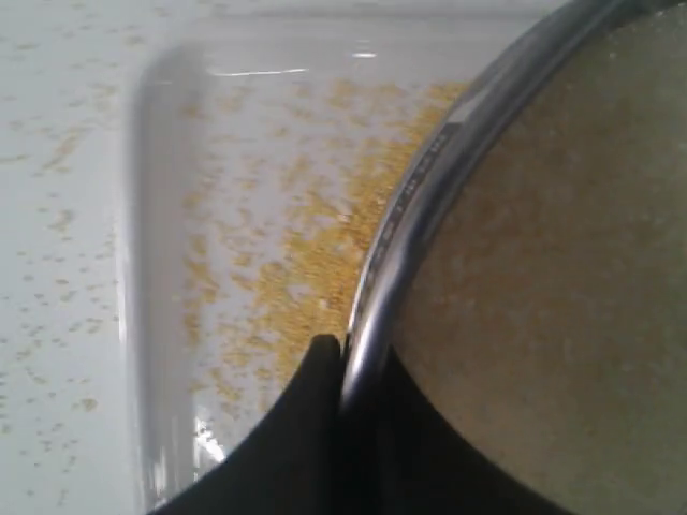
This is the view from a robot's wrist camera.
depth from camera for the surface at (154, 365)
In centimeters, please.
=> 18.7 centimeters.
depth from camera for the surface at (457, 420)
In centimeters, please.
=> 13.6 centimeters.
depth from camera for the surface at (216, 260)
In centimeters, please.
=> 18.6 centimeters.
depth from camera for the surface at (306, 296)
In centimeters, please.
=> 18.8 centimeters.
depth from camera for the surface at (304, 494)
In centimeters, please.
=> 6.2 centimeters.
